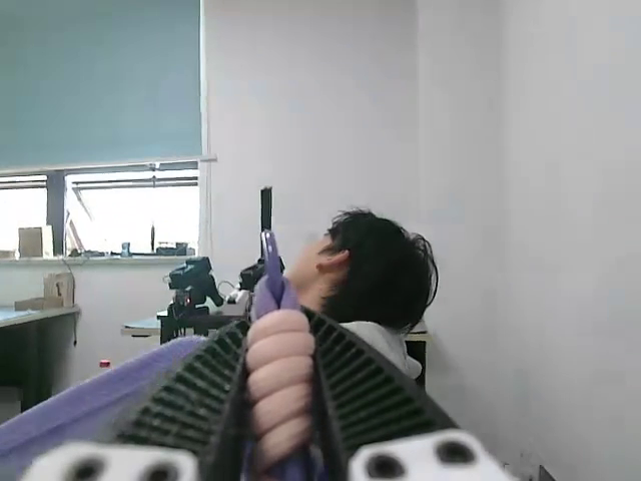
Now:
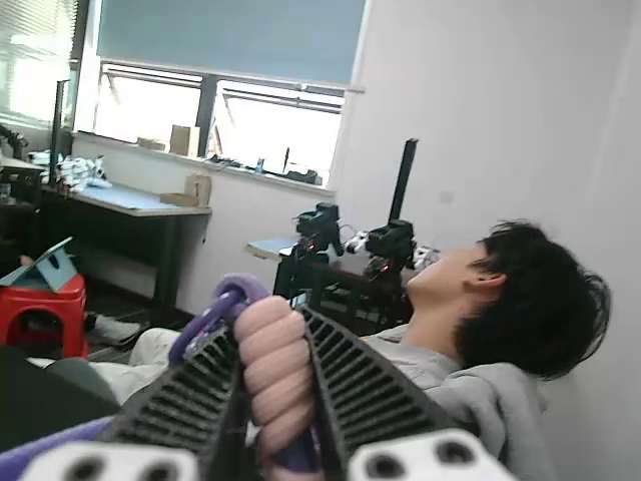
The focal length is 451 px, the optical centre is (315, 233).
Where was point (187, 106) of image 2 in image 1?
[34, 207]
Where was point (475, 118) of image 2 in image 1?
[319, 166]
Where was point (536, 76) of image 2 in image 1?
[358, 123]
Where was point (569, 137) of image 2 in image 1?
[396, 167]
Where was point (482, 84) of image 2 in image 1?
[317, 137]
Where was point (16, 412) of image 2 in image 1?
out of view
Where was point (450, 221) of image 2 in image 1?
hidden
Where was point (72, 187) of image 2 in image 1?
out of view
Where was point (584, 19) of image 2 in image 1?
[382, 73]
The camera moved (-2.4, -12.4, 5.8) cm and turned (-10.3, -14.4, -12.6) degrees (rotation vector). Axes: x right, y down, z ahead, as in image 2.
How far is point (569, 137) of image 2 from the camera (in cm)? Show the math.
Same point in image 1: (396, 167)
Lens distortion: small
Without the rotation = (396, 167) rotated by (10.3, 14.4, 12.6) degrees = (551, 107)
Parallax in y = 107 − 137 = -30 px
Pixels from centre = 107 − 233 = -126 px
Depth = (focal length × move down − pixels from centre × move ahead) / parallax = (451 × (-12.4) − (-126) × 5.8) / (-30) = (-5592.4 − (-730.8)) / (-30) = -4861.6 / (-30) = 162.1 cm
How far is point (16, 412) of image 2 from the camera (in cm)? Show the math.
Same point in image 1: out of view, so can't triangulate
Depth ≈ 53.4 cm
